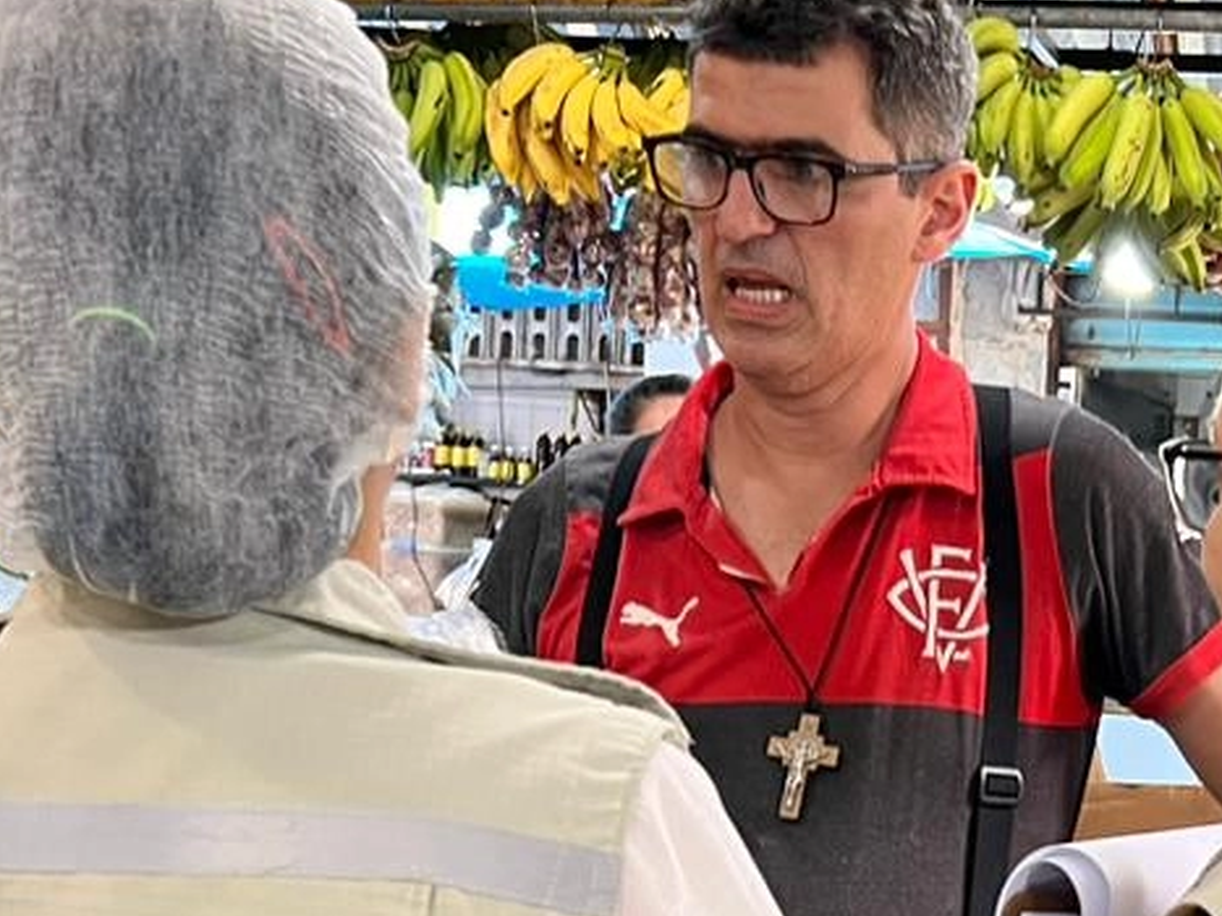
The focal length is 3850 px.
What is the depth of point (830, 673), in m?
2.006
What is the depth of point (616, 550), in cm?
206.5
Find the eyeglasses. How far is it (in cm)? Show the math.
Pixel: (768, 176)
Endpoints: (647, 171), (938, 171)
Span in the image = 938 - 647 = 291 px
True span: about 15.2 cm
Distance = focal length * true span / span in the image = 3850 * 15.2 / 291 = 201.1 cm
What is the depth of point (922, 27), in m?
2.003
